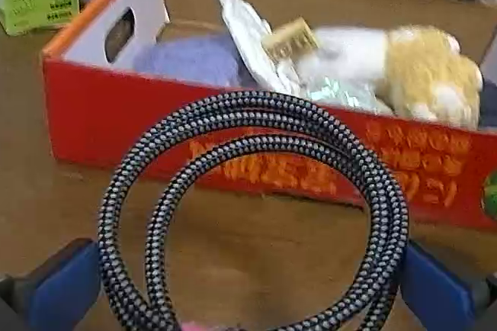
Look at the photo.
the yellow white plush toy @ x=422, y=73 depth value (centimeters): 33.3
